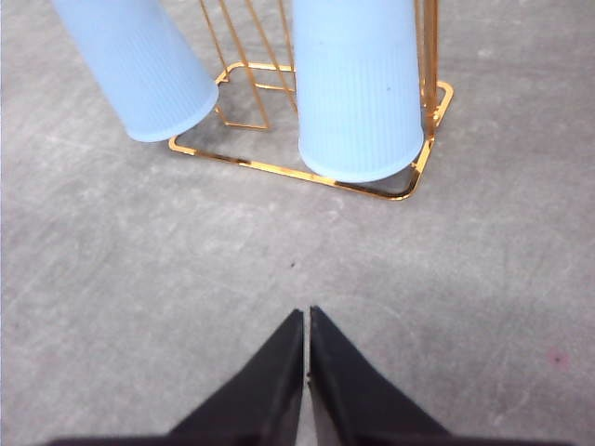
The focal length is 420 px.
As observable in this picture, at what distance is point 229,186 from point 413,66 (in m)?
0.171

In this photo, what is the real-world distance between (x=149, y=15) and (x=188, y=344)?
215mm

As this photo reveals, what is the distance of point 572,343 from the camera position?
218 millimetres

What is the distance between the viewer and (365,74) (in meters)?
0.218

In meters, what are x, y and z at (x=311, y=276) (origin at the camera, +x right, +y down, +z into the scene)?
(0.004, 0.036, 0.274)

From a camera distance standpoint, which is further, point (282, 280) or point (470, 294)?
point (282, 280)

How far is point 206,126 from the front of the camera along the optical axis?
0.392 metres

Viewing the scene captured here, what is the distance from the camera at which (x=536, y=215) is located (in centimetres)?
26.5

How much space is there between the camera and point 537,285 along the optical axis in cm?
23.9

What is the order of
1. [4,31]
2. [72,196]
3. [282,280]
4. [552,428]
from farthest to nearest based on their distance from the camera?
1. [4,31]
2. [72,196]
3. [282,280]
4. [552,428]

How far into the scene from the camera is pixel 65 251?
13.26 inches

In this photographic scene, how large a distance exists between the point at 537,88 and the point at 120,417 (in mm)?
370

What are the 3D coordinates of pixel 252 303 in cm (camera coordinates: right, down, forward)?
(-3.4, 5.3, 27.2)

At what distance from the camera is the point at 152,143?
395mm

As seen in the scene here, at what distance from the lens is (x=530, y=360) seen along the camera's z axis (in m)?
0.218

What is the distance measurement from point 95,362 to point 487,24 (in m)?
0.424

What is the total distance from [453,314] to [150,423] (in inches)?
7.22

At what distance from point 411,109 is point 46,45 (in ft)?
1.857

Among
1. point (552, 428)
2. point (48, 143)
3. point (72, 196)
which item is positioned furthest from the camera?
point (48, 143)

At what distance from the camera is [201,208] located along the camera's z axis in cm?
33.2

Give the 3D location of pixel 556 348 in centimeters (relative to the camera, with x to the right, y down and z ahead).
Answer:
(12.9, 6.6, 21.8)

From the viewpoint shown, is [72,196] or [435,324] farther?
[72,196]

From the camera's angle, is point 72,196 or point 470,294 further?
point 72,196
